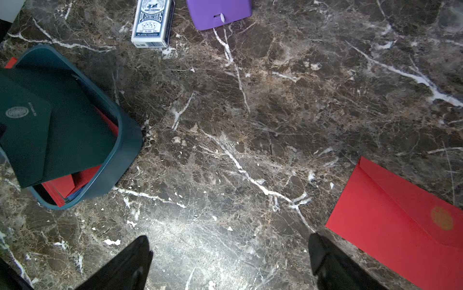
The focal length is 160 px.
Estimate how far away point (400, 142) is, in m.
0.235
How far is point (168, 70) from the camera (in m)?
0.303
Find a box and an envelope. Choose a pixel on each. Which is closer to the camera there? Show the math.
Box: at (155, 11), depth ≈ 30.1 cm
Envelope: at (399, 224), depth ≈ 22.2 cm
Depths: 22.2 < 30.1
Closer: envelope
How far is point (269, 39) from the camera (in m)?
0.283
